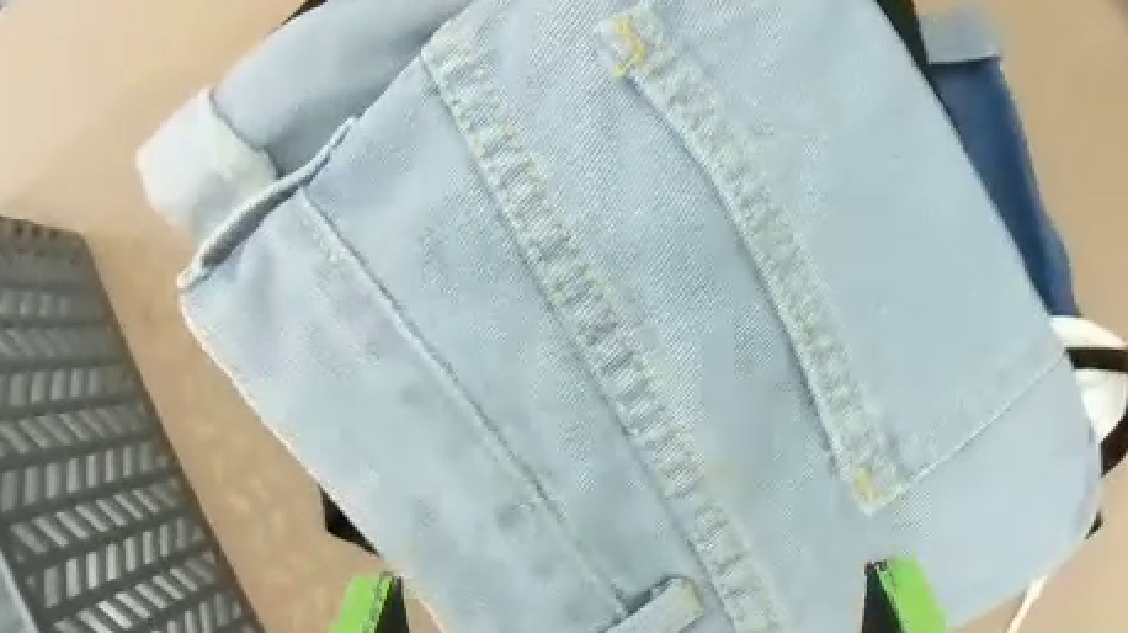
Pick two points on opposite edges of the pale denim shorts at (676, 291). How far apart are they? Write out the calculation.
True size ≈ 17.6 cm
Edges: (342, 514), (945, 113)
Size in the image = √((945 - 342)² + (514 - 113)²) = 724 px
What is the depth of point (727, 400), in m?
0.200
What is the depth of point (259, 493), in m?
0.340
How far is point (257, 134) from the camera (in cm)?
20.2
